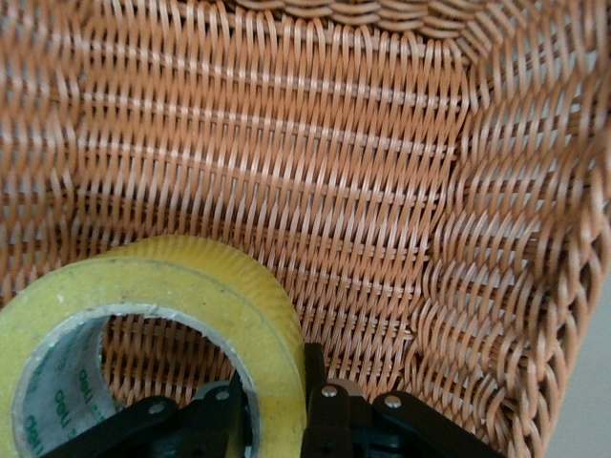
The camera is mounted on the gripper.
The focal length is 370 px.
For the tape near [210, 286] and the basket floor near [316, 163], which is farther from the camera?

Of the tape near [210, 286] and the basket floor near [316, 163], the one with the larger depth is the basket floor.

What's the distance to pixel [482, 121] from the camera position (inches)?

Pixel [482, 121] lies at roughly 6.4 inches from the camera.

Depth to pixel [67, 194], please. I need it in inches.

The distance between the lens and pixel [67, 194] is 6.8 inches.

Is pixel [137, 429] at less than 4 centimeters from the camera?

No

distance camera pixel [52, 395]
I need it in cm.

Looking through the camera, pixel [52, 395] is about 12.7 centimeters away.

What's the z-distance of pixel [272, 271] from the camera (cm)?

Seen from the camera, pixel [272, 271] lies at a depth of 18.1 centimeters.

